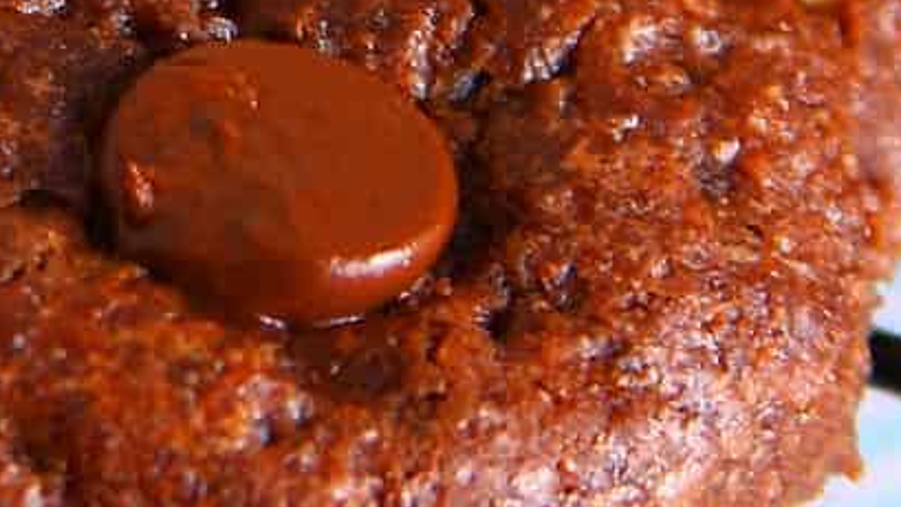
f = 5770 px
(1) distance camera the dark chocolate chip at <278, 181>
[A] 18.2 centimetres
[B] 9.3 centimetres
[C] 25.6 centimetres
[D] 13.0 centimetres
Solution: A
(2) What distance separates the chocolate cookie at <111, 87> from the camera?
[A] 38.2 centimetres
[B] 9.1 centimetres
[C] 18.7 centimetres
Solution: C
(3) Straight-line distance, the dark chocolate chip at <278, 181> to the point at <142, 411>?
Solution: 0.9 centimetres
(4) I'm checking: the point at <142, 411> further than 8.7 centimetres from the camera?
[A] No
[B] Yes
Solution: B
